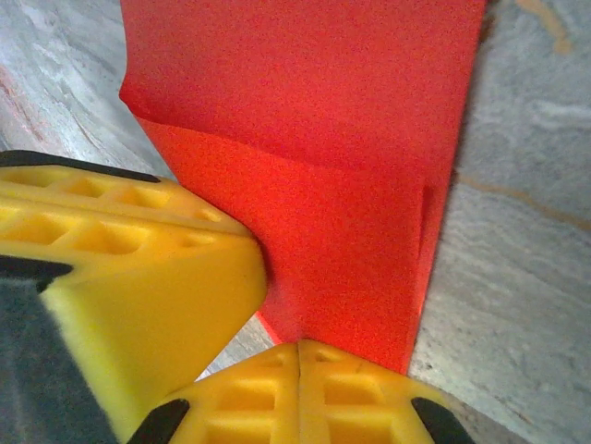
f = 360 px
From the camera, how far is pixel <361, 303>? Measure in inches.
2.8
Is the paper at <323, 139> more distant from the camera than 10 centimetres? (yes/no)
no
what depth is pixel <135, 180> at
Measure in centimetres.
9.1
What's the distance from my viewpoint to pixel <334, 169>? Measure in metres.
0.063
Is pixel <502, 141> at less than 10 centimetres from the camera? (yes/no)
yes
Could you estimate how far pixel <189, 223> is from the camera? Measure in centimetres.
7.7
